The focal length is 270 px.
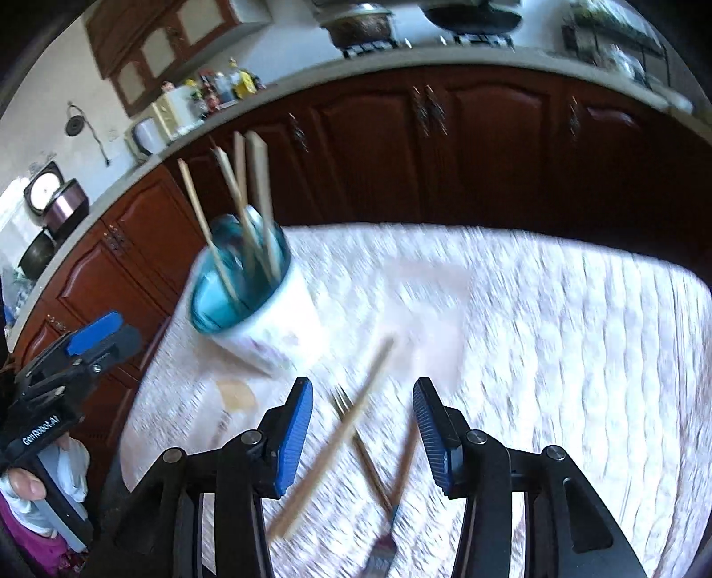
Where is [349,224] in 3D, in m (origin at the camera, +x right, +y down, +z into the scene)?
(-0.034, -0.355, 1.016)

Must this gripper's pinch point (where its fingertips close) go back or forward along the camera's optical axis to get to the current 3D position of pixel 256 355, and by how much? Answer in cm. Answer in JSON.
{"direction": "forward", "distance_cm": 10.9}

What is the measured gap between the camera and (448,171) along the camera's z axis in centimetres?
71.5

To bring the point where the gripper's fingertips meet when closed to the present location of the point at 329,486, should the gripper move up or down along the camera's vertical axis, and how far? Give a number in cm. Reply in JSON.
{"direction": "down", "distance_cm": 11.6}

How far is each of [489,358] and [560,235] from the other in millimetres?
804

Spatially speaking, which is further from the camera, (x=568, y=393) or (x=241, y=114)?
(x=241, y=114)

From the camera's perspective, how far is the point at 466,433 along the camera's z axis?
7.5 centimetres

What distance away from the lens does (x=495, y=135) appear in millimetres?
562

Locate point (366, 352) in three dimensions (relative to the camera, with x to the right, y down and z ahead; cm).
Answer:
(0.8, 3.8, 28.7)

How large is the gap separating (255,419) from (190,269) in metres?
1.259

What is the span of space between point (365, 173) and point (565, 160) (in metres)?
0.636

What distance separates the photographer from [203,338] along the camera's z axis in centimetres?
36.3

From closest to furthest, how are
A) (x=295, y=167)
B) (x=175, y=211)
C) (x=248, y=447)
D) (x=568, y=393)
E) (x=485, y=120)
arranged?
(x=248, y=447)
(x=568, y=393)
(x=485, y=120)
(x=295, y=167)
(x=175, y=211)

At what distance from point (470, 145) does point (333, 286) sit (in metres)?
0.632

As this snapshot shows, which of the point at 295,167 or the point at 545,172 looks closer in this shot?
the point at 545,172

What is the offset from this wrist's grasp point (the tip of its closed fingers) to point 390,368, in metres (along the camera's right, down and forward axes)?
(0.031, 0.015, 0.140)

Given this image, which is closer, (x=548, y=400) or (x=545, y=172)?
(x=548, y=400)

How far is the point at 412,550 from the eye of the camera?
0.524 feet

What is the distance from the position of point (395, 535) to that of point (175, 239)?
141.5cm

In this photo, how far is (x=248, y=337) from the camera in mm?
214

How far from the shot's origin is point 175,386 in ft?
1.069

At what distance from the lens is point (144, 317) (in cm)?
98.5

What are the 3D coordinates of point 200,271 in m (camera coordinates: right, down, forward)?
(-0.166, -0.047, 0.254)

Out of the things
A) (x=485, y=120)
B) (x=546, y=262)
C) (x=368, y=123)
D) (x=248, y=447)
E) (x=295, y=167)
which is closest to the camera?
(x=248, y=447)

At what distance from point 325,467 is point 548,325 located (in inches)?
10.15

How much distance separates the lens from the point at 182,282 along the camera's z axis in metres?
1.178

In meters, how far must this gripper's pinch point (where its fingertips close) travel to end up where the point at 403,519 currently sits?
0.145
